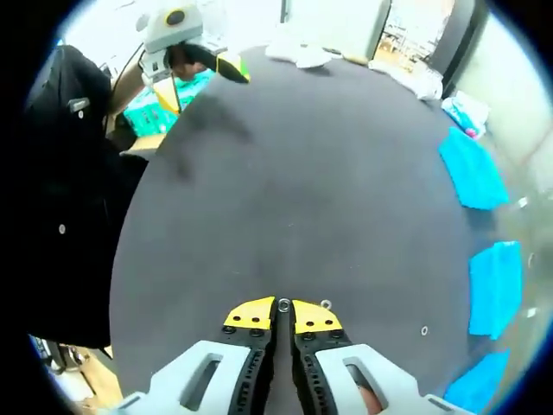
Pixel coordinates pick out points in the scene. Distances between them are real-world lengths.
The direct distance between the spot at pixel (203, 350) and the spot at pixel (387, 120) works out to 322 mm.
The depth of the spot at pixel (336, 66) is 296 mm.
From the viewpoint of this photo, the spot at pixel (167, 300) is 116 mm away.
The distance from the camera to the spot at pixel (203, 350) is 48 mm.
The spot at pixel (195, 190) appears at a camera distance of 156 mm.
